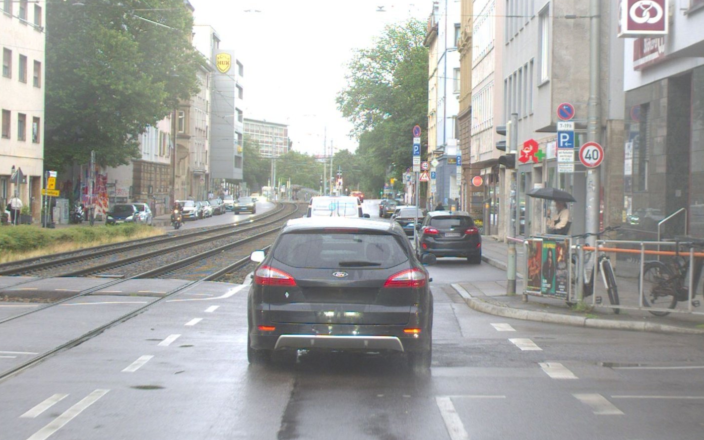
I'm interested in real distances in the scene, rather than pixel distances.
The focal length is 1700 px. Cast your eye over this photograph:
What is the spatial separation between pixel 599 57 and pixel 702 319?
1829 centimetres

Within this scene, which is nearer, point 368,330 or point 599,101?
point 368,330

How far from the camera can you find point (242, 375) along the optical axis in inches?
612

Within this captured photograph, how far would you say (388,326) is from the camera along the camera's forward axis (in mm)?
15335

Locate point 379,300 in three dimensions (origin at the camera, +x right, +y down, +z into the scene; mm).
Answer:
(251, 727, 15380)

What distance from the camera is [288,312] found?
50.9ft

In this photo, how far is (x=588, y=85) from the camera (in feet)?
132

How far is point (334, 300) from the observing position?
15.4 m

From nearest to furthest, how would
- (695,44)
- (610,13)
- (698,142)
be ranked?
1. (695,44)
2. (698,142)
3. (610,13)

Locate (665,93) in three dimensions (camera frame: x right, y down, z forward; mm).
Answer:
(6229, -2504, 33699)

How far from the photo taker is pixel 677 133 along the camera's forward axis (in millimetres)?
39455

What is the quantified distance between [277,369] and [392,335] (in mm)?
1133

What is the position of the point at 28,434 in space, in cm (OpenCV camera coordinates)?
(-223, 147, 1177)

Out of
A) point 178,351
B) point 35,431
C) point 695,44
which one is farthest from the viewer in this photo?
point 695,44

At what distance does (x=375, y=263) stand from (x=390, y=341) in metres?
0.73

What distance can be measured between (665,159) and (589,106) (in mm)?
5157

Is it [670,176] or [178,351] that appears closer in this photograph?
[178,351]

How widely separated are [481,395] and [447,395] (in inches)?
12.1

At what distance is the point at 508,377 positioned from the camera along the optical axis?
52.0 ft

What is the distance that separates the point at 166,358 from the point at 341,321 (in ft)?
9.31

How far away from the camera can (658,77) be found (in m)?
34.6

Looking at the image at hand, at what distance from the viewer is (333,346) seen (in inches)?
605

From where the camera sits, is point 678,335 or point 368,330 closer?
point 368,330
